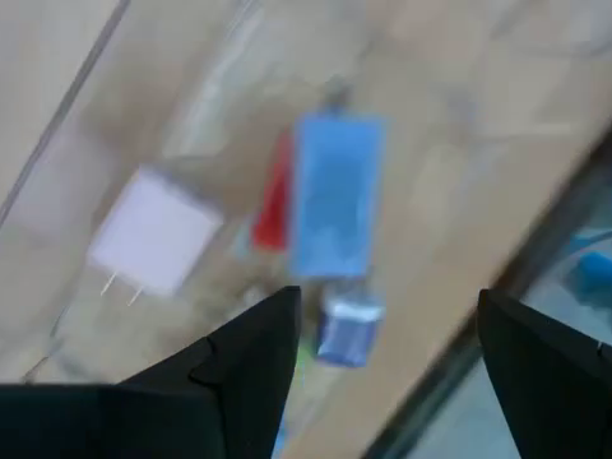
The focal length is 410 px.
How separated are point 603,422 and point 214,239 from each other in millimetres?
184

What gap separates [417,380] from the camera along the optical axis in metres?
0.254

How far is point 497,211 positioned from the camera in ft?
0.764

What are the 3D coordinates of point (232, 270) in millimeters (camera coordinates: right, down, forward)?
(-38, 22, 221)

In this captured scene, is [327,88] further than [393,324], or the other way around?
[393,324]

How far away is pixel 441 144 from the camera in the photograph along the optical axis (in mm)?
218

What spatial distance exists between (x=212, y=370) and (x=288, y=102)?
162 mm

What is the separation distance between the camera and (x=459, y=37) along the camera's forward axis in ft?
0.675

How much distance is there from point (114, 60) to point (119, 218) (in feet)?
0.234

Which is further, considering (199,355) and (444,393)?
(444,393)

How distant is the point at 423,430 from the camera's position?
10.26 inches

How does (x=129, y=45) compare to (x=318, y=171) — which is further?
(x=129, y=45)

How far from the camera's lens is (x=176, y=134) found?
0.201 meters

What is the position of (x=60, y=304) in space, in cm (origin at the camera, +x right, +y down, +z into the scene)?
(-11.9, 3.7, 21.4)

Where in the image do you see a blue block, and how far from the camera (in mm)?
(335,193), 139 mm

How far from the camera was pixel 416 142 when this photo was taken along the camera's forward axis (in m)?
0.216

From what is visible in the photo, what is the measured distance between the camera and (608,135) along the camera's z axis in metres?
0.230

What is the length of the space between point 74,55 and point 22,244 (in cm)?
8.9
